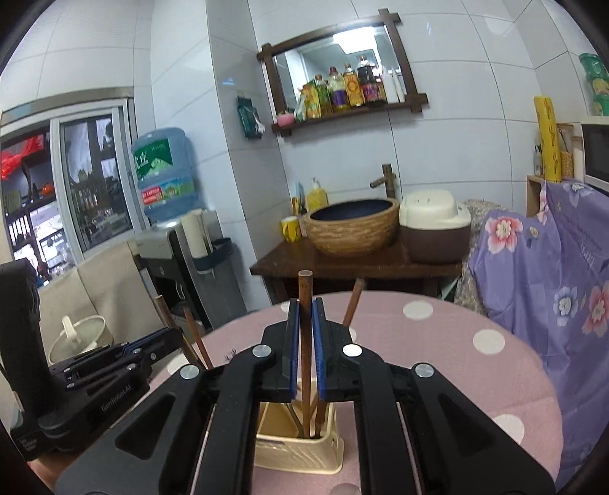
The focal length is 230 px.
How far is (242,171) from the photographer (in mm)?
925

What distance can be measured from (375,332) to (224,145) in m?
0.85

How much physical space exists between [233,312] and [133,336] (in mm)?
542

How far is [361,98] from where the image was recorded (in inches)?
33.33

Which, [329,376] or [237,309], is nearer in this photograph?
[329,376]

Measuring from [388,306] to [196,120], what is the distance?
3.352 ft

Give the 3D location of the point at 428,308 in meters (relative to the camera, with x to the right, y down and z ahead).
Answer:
(0.280, 0.142, 0.464)

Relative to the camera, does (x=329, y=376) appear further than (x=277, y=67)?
No

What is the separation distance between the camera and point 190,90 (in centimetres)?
79.7

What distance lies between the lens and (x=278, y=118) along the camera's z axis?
102.4 cm

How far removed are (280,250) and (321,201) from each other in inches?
12.62

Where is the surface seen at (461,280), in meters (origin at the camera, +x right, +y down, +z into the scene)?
(0.485, 0.107, 0.604)

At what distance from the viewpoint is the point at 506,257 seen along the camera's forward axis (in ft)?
1.60

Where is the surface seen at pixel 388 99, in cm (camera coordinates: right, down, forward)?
(35.2, -61.9, 80.4)

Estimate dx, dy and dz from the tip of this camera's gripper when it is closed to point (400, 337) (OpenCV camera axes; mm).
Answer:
(190, 145, 284)

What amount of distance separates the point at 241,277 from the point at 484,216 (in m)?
1.05

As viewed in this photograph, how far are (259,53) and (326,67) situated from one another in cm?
41.0

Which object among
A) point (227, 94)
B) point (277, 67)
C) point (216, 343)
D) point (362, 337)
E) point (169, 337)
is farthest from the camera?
point (277, 67)

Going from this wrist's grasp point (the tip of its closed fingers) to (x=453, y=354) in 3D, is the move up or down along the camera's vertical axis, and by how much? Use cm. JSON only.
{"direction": "down", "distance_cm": 15.9}

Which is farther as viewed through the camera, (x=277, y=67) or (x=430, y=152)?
(x=277, y=67)

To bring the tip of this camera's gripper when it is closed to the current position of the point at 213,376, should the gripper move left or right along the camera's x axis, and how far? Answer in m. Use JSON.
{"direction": "left", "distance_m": 0.032}

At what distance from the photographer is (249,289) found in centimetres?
109.3

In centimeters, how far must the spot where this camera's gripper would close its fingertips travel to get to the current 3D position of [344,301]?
47.3

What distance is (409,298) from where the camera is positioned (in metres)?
0.52

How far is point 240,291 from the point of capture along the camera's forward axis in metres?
1.13

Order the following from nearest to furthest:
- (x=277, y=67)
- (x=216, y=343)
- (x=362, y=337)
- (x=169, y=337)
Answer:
(x=169, y=337) → (x=362, y=337) → (x=216, y=343) → (x=277, y=67)

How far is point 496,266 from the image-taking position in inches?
20.12
